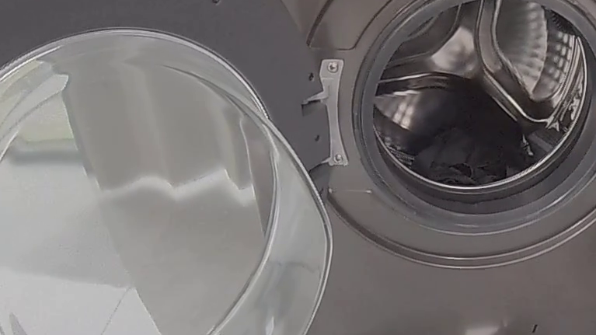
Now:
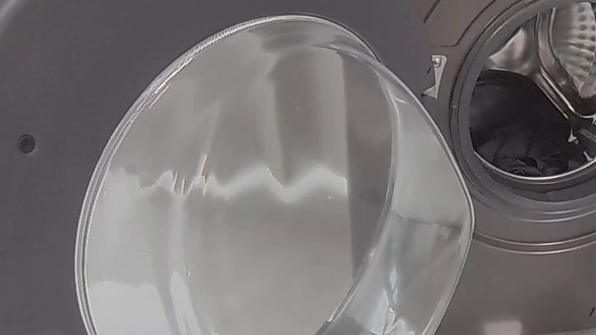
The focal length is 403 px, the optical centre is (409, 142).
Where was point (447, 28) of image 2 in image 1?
[343, 29]
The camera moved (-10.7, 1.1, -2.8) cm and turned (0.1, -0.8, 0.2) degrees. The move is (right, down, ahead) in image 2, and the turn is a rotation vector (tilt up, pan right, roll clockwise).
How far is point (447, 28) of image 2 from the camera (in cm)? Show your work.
In image 1: (343, 29)
Lens distortion: small
Corrected for the turn = (343, 29) rotated by (-0.1, 0.8, -0.2) degrees = (348, 30)
Disparity in x = 348 - 447 = -99 px
Pixels from centre = 348 - 409 = -61 px
Depth = (focal length * move right - pixels from centre * move ahead) / disparity = (403 * (-10.7) - (-61) * (-2.8)) / (-99) = (-4312.1 - 170.8) / (-99) = -4482.9 / (-99) = 45.3 cm
